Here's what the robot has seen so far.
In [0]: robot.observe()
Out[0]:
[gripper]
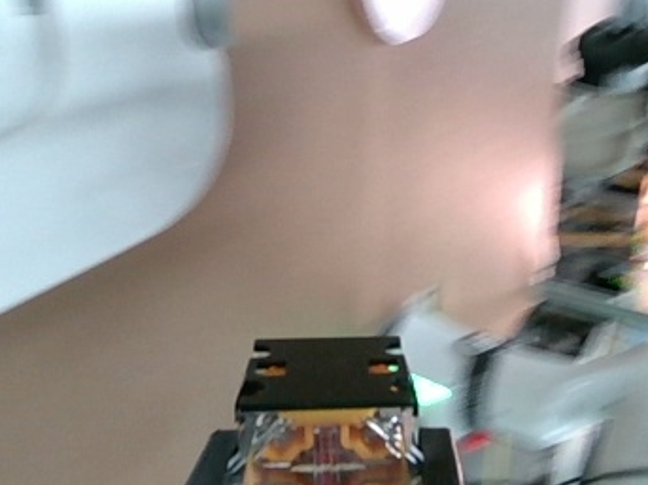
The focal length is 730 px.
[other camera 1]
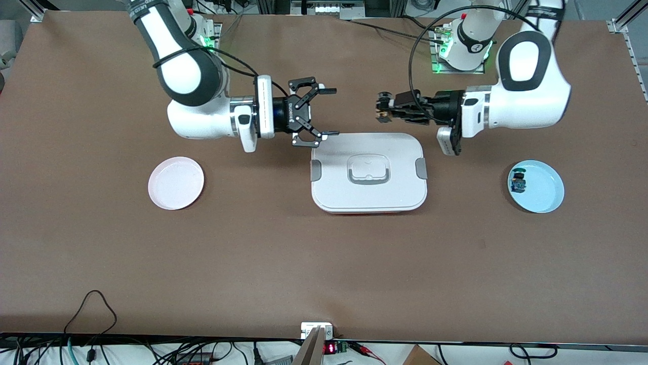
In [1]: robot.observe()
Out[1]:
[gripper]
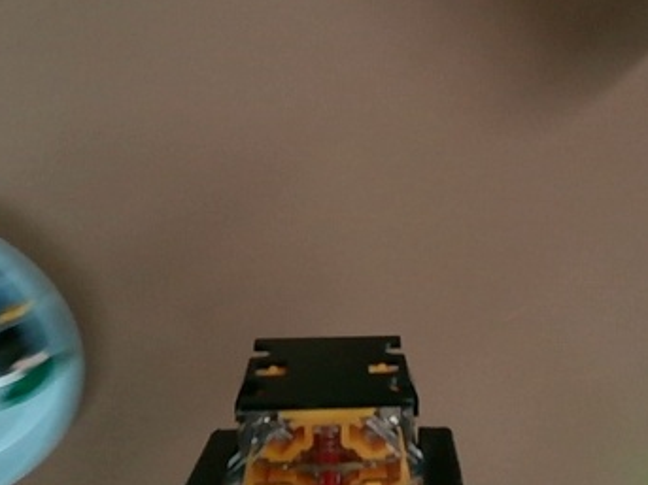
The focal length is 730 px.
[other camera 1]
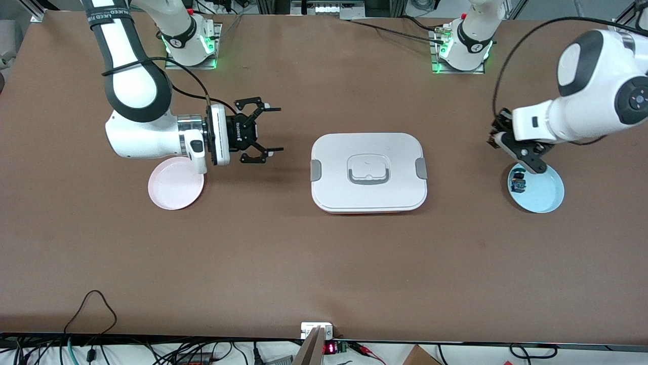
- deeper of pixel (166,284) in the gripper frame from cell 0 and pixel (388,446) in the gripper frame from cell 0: pixel (166,284) in the gripper frame from cell 0
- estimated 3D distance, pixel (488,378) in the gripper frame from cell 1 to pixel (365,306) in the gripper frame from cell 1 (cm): 10
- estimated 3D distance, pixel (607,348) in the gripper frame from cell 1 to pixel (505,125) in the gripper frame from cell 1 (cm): 18
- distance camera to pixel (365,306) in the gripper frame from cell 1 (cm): 45
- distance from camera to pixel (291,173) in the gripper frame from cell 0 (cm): 71
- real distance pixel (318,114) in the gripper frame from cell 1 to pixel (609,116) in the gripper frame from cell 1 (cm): 18
